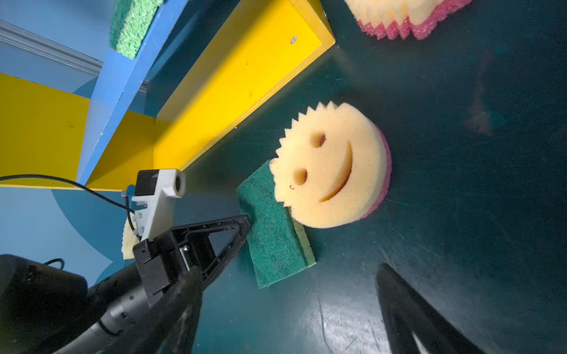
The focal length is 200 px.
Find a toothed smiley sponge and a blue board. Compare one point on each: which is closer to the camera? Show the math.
Toothed smiley sponge: at (331, 165), depth ≈ 16.2 cm
Blue board: at (122, 81), depth ≈ 22.5 cm
Comparison: 16.2 < 22.5
Answer: toothed smiley sponge
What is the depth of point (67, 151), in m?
0.395
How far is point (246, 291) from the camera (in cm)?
25.3
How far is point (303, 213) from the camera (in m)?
0.169
